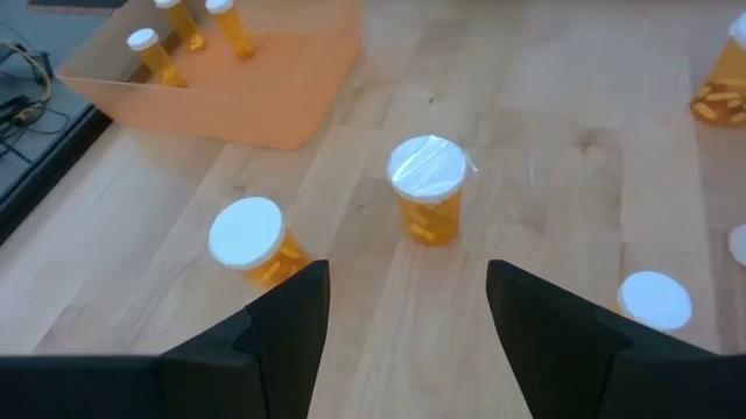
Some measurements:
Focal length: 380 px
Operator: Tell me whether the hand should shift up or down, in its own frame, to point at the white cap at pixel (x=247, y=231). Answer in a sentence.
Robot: In the tool frame, pointing straight at the white cap at pixel (x=247, y=231) requires the gripper to move down.
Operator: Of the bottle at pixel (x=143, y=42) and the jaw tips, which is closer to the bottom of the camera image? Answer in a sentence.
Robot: The jaw tips are closer to the bottom edge than the bottle at pixel (x=143, y=42).
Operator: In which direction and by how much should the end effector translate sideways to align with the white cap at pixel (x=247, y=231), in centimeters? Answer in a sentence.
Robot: The off-center distance of the white cap at pixel (x=247, y=231) from the gripper centerline is 8.3 cm left.
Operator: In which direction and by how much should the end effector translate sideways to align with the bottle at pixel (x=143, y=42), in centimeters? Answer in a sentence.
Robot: The off-center distance of the bottle at pixel (x=143, y=42) from the gripper centerline is 23.4 cm left.
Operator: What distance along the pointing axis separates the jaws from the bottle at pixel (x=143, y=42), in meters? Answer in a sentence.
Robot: Only counting the approach direction, the bottle at pixel (x=143, y=42) is forward of the fingertip plane by 0.296 m.
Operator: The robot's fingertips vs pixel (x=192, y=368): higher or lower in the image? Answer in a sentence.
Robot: The robot's fingertips are higher in the image.
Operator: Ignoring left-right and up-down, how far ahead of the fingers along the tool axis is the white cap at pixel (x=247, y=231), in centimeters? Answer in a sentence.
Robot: Only counting the approach direction, the white cap at pixel (x=247, y=231) is forward of the fingertip plane by 10.0 cm.
